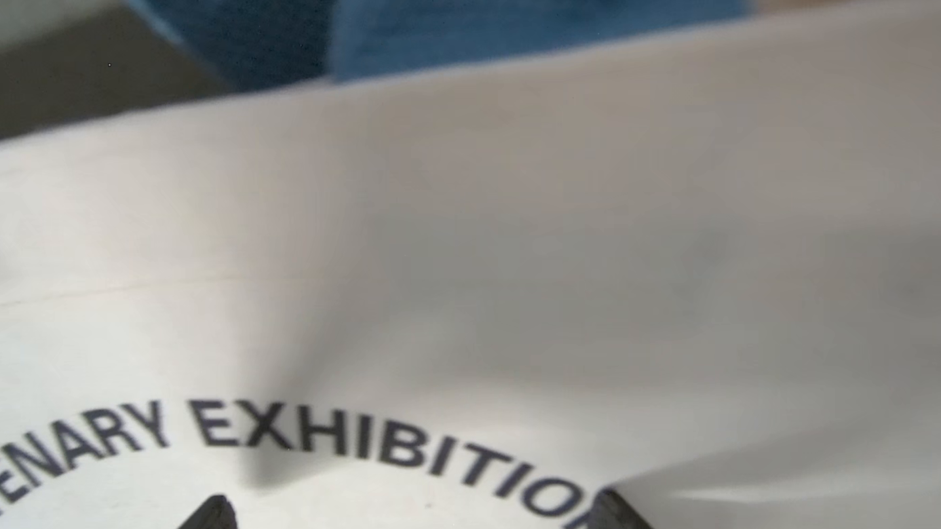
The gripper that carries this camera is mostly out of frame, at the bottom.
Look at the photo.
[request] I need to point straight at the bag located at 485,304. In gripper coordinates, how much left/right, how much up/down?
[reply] right 12 mm, up 45 mm
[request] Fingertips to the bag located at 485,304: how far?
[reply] 47 mm
